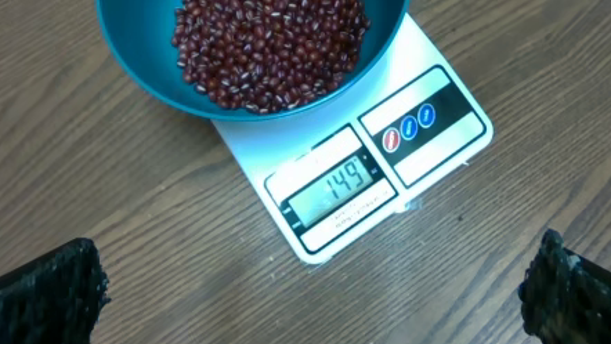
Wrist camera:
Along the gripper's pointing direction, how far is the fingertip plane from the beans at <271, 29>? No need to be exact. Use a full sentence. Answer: For the fingertips to be even with the beans at <271, 29>, the arm must advance 8 inches.
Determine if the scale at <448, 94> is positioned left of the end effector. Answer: No.
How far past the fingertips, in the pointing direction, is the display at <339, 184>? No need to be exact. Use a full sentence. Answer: Depth-wise, along the approach, the display at <339, 184> lies in front of the fingers by 7 inches.
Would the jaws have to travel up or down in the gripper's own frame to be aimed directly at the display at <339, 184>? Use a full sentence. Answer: To aim directly at the display at <339, 184>, the end effector must shift, in its own frame, down.
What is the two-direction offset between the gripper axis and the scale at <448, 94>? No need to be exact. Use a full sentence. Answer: The sideways and vertical offset from the gripper's axis to the scale at <448, 94> is 3 inches right and 2 inches down.
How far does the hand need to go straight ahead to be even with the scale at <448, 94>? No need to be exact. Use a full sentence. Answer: Projected onto the approach axis, the distance from the fingertips to the scale at <448, 94> comes to 8 inches.
